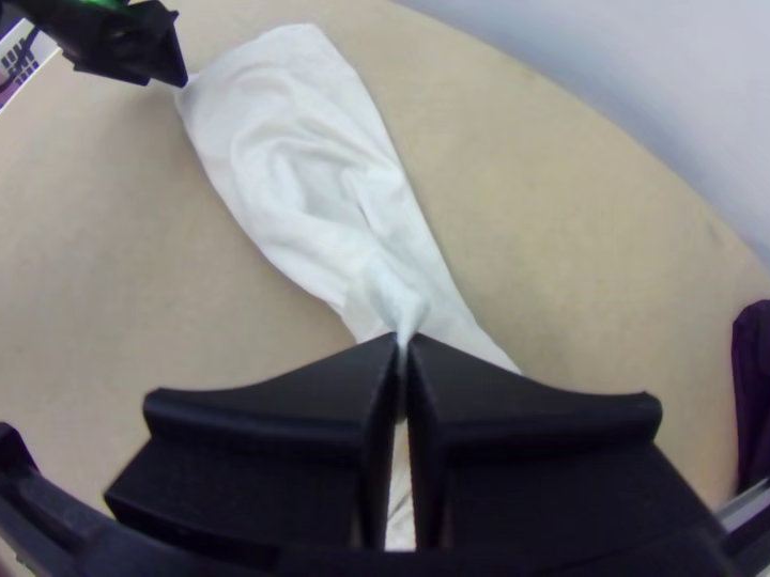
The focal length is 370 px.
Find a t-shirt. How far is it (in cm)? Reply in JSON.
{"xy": [302, 160], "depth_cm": 25.3}
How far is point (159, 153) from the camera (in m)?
0.260
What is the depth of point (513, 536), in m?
0.027
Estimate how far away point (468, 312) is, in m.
0.247
